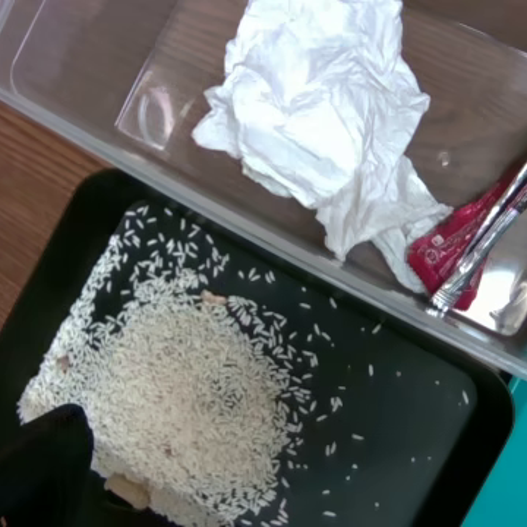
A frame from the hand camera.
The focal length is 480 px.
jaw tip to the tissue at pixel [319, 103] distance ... 21.3 centimetres
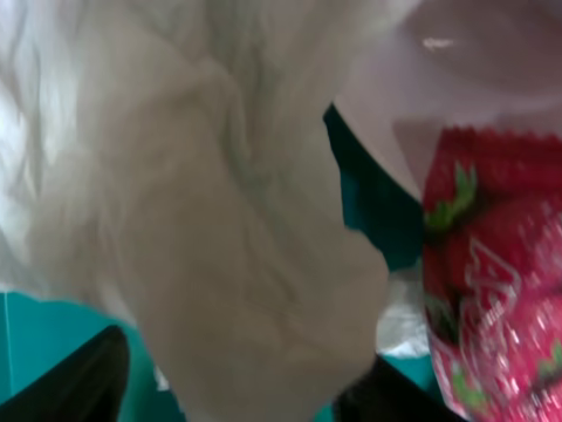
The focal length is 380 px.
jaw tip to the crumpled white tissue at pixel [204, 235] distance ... 3.0 centimetres
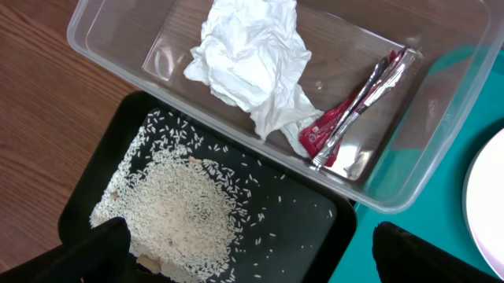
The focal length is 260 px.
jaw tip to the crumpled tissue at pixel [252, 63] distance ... 20.6 centimetres
